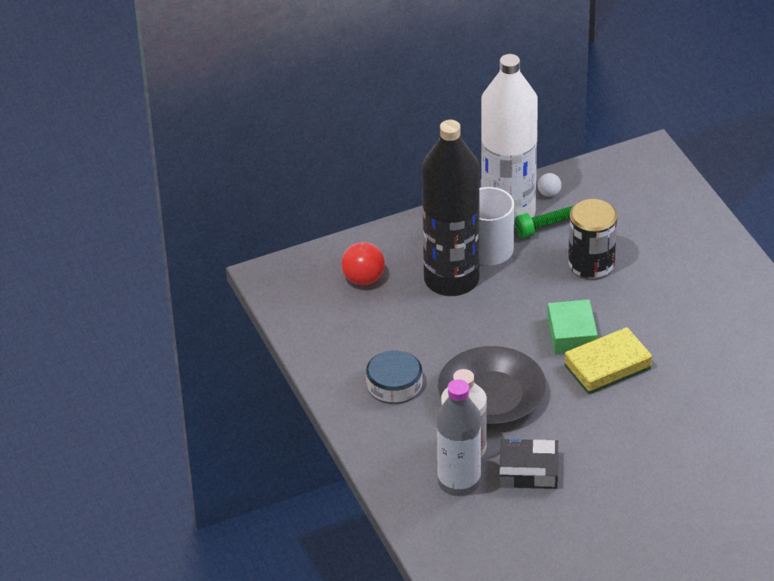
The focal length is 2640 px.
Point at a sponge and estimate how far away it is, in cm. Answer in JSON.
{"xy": [608, 360], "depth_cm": 399.7}
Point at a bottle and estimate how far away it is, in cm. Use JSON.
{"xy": [510, 136], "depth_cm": 412.7}
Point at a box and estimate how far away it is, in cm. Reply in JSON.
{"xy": [571, 324], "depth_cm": 404.7}
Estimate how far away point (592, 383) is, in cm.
397.3
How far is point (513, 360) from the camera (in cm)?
402.2
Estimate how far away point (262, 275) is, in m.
4.194
